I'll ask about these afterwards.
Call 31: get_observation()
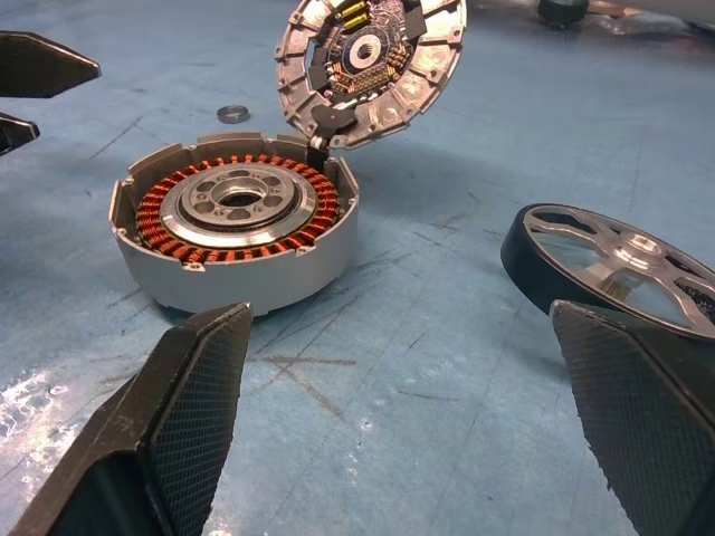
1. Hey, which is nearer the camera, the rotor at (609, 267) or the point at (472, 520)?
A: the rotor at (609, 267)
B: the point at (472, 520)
B
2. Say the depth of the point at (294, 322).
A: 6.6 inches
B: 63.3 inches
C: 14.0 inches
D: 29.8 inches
A
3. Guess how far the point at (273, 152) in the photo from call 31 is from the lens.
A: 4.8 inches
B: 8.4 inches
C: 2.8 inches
B
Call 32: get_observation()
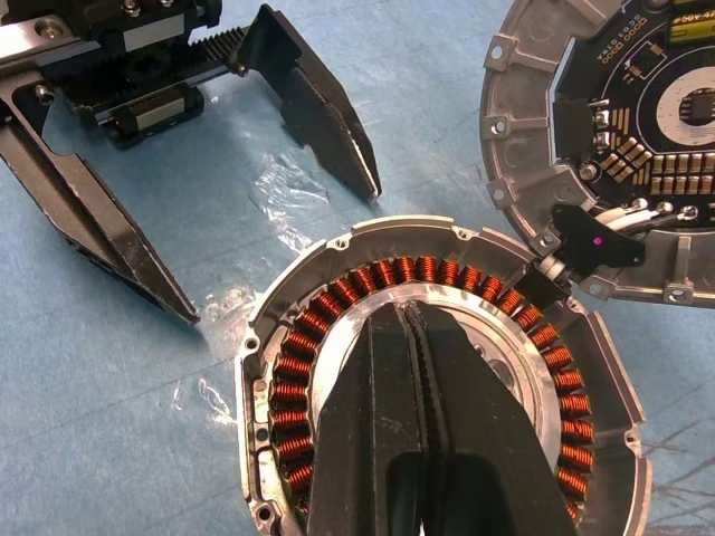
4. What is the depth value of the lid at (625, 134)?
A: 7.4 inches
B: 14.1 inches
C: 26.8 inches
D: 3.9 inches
D
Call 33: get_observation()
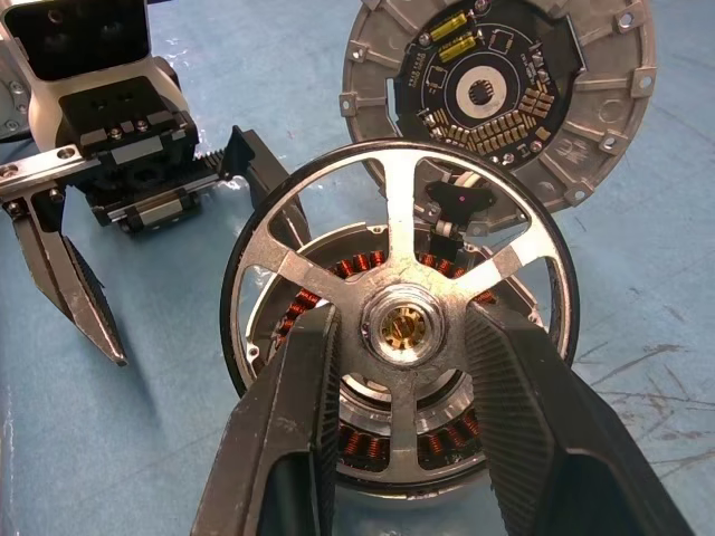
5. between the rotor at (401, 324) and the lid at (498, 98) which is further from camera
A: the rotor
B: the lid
B
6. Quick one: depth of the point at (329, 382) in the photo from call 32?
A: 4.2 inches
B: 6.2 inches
A
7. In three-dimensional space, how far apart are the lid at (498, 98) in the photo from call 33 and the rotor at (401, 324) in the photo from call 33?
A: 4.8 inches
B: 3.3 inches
B
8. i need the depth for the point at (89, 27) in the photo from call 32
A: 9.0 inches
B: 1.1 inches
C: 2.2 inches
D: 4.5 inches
D
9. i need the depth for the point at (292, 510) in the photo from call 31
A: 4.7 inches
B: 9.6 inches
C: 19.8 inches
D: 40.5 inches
A
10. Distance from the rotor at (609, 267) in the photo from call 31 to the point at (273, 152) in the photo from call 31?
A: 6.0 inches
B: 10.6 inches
A
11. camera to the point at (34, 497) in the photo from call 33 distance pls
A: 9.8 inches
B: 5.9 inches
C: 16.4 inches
B
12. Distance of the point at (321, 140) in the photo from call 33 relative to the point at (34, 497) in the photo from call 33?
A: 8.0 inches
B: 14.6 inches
A
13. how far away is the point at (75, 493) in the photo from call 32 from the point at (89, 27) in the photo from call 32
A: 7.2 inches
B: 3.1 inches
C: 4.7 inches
C
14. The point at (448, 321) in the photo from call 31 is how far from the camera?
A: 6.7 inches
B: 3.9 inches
A
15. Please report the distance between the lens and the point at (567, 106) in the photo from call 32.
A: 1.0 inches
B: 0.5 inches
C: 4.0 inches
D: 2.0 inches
C
